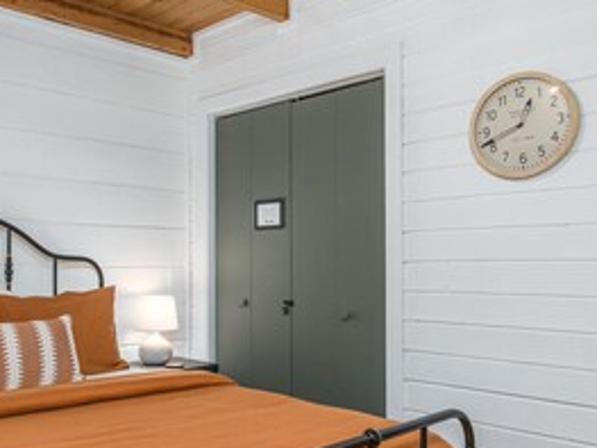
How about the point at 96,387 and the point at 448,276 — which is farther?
the point at 448,276

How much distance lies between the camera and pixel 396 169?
3270 mm

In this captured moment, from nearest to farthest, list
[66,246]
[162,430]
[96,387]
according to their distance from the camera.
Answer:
[162,430] < [96,387] < [66,246]

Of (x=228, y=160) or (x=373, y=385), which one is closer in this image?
(x=373, y=385)

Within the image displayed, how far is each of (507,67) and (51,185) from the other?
2.29m

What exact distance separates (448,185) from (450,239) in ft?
0.79

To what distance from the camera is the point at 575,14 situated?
281 centimetres

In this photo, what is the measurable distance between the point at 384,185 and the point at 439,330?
742 millimetres

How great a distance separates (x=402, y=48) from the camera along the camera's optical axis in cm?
329

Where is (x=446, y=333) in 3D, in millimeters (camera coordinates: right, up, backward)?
(631, -489, -3067)

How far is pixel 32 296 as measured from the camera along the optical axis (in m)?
3.15

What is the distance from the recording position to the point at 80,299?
3.14m

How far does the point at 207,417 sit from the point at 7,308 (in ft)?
4.22

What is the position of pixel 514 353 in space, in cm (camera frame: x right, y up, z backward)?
(86, -54, -287)

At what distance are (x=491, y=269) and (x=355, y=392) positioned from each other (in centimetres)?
95

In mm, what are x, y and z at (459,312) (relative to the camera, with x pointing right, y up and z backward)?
(678, -393, -3034)

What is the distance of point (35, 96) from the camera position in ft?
11.5

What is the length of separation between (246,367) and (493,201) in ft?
5.72

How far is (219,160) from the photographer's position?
13.8 ft

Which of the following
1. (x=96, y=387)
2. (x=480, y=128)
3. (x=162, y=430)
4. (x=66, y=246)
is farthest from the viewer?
(x=66, y=246)

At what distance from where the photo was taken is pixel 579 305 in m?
2.72

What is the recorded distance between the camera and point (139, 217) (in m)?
3.98
